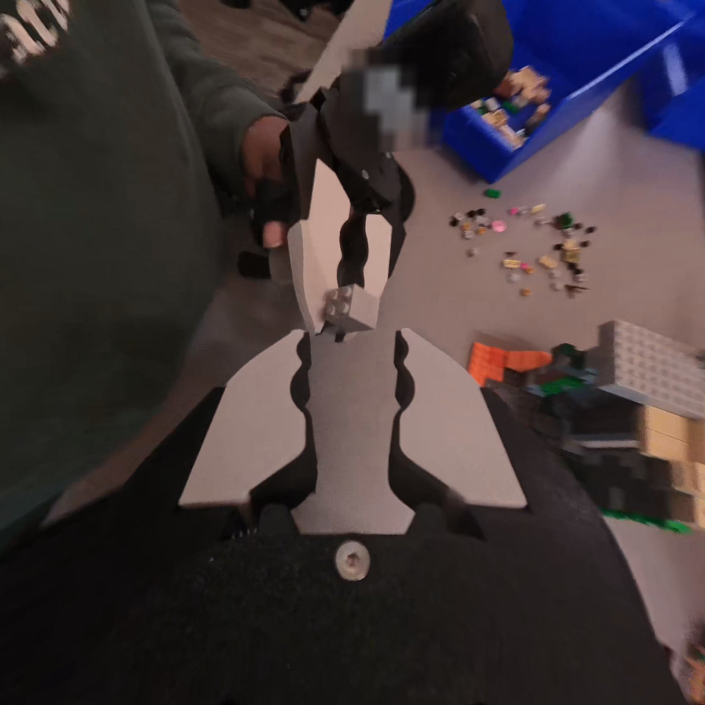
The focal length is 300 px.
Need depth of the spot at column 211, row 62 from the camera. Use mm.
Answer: 241 millimeters
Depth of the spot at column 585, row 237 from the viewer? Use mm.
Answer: 355 millimeters
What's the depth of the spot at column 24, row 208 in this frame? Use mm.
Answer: 131 millimeters
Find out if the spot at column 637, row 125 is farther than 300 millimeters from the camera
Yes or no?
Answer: Yes
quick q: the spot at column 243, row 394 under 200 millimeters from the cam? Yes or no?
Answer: Yes
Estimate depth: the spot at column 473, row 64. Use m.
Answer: 0.142 meters
